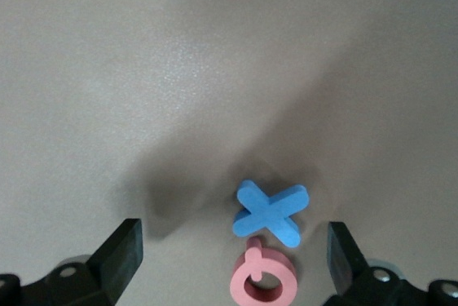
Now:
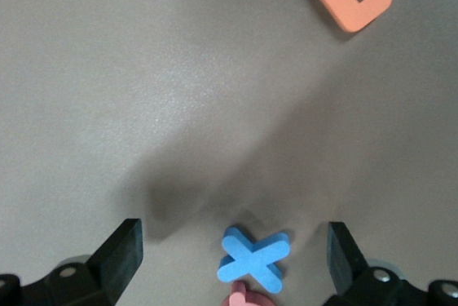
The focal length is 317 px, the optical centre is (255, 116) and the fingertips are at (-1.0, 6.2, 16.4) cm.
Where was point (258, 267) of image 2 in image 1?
[275, 220]
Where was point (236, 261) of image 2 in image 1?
[252, 214]
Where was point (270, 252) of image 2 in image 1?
[288, 204]
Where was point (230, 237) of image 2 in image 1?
[245, 189]
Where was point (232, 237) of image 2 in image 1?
[248, 188]
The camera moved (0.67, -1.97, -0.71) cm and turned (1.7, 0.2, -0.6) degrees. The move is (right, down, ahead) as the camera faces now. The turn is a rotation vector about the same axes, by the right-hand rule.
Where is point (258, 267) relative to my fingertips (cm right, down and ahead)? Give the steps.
Match in image 1: (275, 220)
Lens distortion: small
Without the rotation = (275, 220) rotated by (-1.7, -0.2, 0.6) degrees = (273, 231)
Disparity in y = 231 - 267 = -36 px
Pixels from centre = 231 - 116 = 115 px
Depth = (focal length * move down - pixels from centre * move ahead) / disparity = (317 * (-1.97) - 115 * (-0.71)) / (-36) = (-624.49 - (-81.65)) / (-36) = -542.84 / (-36) = 15.1 cm
Right of the camera = (x - centre x) * depth / focal length = (258 - 255) * 15.1 / 317 = 0.1 cm
Down from the camera = (y - centre y) * depth / focal length = (267 - 116) * 15.1 / 317 = 7.2 cm
Offset = (right, down, depth) - fingertips = (0.1, 7.2, 15.1) - (-1.0, 6.2, 16.4) = (1.1, 1.0, -1.3) cm
Between the fingers? yes
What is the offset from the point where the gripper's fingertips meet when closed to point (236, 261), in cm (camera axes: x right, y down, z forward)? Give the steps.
Match in image 1: (252, 214)
Lens distortion: small
Without the rotation = (252, 214) rotated by (-1.7, -0.2, 0.6) degrees = (250, 224)
Disparity in y = 224 - 261 = -37 px
Pixels from centre = 224 - 116 = 108 px
Depth = (focal length * move down - pixels from centre * move ahead) / disparity = (317 * (-1.97) - 108 * (-0.71)) / (-37) = (-624.49 - (-76.68)) / (-37) = -547.81 / (-37) = 14.8 cm
Right of the camera = (x - centre x) * depth / focal length = (236 - 255) * 14.8 / 317 = -0.9 cm
Down from the camera = (y - centre y) * depth / focal length = (261 - 116) * 14.8 / 317 = 6.8 cm
Offset = (right, down, depth) - fingertips = (-0.9, 6.8, 14.8) - (-1.0, 6.2, 16.4) = (0.1, 0.6, -1.6) cm
Between the fingers? yes
